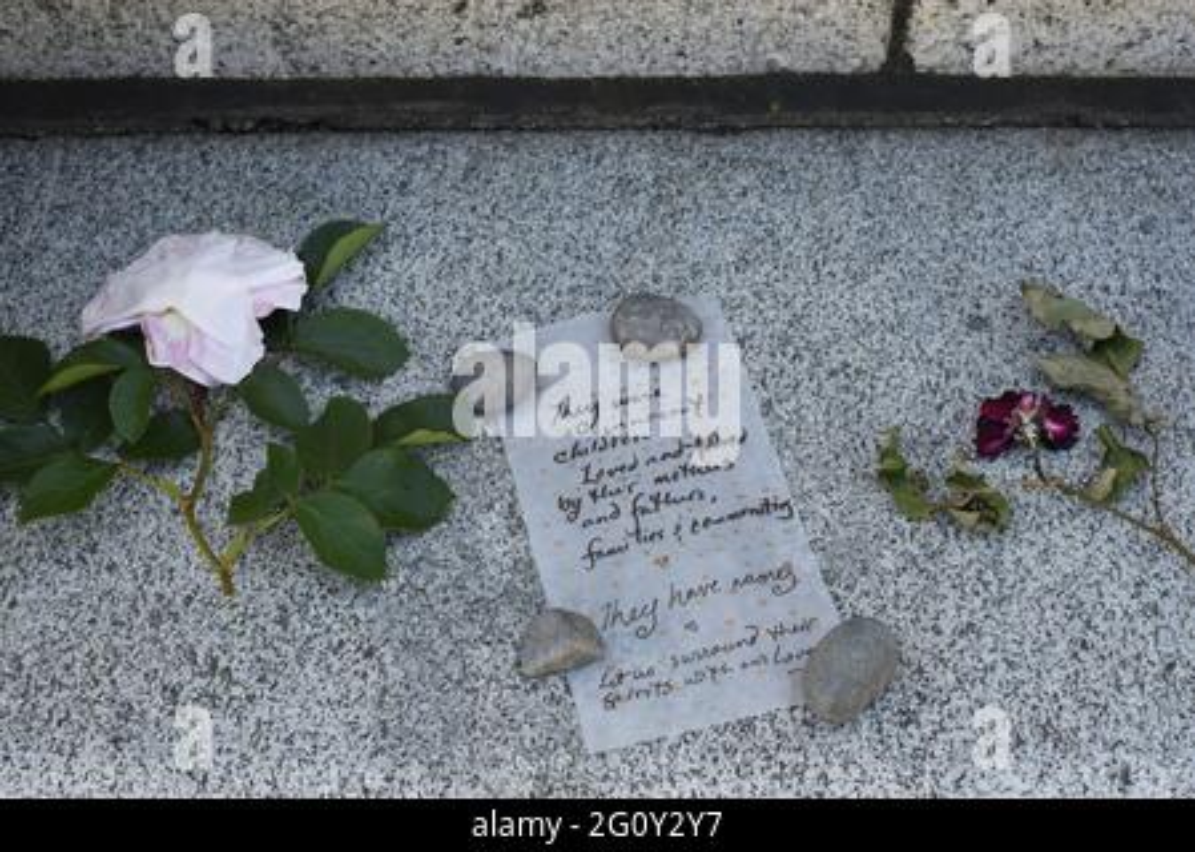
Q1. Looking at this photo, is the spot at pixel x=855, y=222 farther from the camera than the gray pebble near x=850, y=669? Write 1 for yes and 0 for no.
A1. 1

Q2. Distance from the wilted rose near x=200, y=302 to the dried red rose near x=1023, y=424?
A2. 0.354 metres

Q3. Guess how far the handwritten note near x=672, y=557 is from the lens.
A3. 0.988 metres

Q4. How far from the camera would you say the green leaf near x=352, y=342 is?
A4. 1.035 metres

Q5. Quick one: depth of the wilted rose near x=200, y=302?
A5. 1.018 metres

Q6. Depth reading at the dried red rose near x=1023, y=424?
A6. 1.004 metres

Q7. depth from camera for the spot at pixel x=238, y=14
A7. 1.144 metres

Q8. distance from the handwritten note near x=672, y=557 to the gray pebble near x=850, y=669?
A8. 0.097 metres

